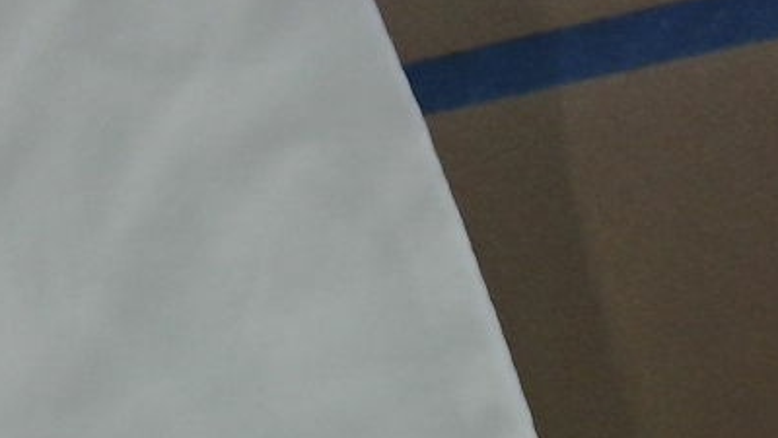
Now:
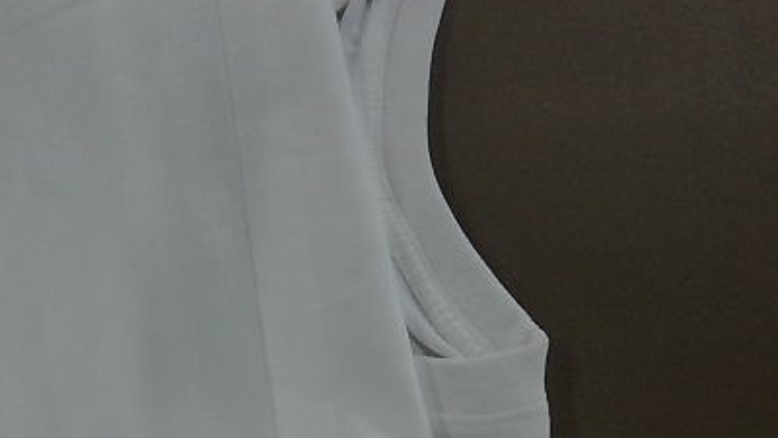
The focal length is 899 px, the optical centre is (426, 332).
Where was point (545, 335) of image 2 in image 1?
out of view
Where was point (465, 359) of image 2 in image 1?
out of view
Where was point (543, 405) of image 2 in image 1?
out of view
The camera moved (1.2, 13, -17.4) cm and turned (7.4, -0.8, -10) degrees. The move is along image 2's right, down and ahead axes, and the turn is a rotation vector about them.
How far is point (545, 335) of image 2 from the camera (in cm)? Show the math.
Match in image 1: out of view, so can't triangulate
Estimated depth ≈ 31.5 cm
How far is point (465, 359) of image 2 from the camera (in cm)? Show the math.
Match in image 1: out of view, so can't triangulate
Estimated depth ≈ 31.6 cm
